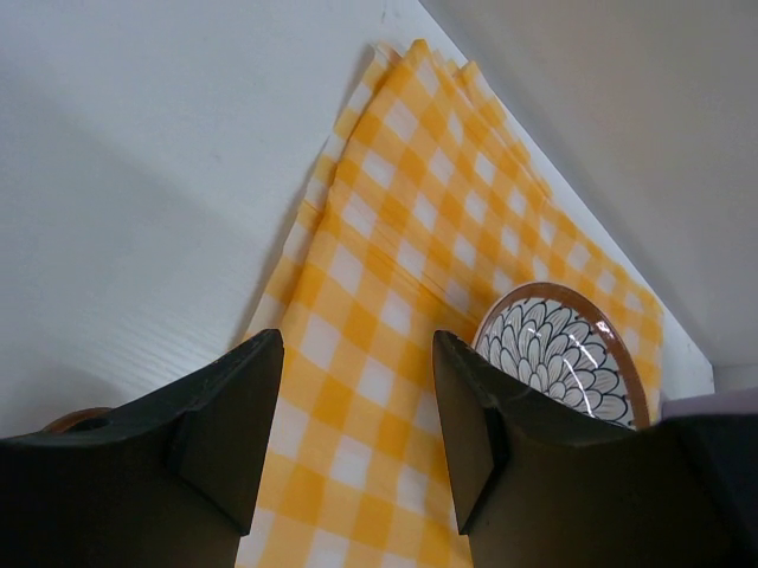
Operator: The gripper should back off from the cloth @ <391, 272>; which way should it move sideways?
Robot: left
Operator: Is the bowl @ <563, 348> placed to the right of the hand? (yes/no)
Robot: Yes
